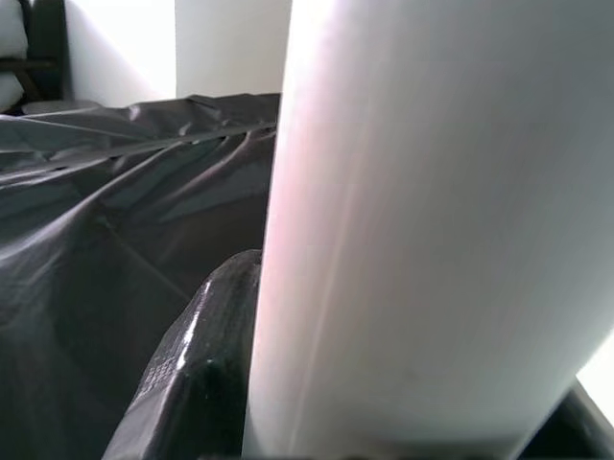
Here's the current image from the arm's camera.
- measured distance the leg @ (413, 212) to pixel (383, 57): 1.7 centimeters
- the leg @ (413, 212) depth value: 4.4 centimeters
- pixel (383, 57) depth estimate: 4.1 centimeters
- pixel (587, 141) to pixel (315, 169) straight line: 2.9 centimeters
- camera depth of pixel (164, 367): 5.9 centimeters
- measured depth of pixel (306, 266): 5.3 centimeters
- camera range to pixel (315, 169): 4.9 centimeters
